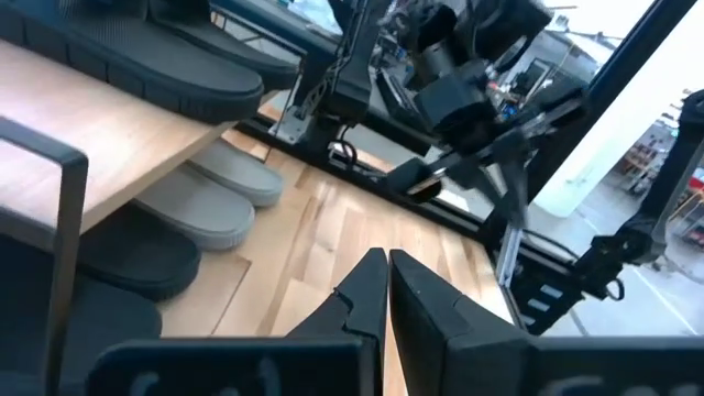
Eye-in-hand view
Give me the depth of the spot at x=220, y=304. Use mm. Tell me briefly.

Depth: 356 mm.

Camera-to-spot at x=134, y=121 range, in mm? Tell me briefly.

I'd estimate 232 mm.

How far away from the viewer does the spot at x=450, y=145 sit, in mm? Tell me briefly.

The spot at x=450, y=145 sits about 357 mm away.

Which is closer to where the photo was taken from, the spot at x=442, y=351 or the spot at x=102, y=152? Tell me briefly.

Going with the spot at x=442, y=351.

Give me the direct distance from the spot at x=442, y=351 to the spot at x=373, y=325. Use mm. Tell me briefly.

12 mm

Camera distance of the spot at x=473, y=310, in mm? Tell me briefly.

Close to 67 mm.

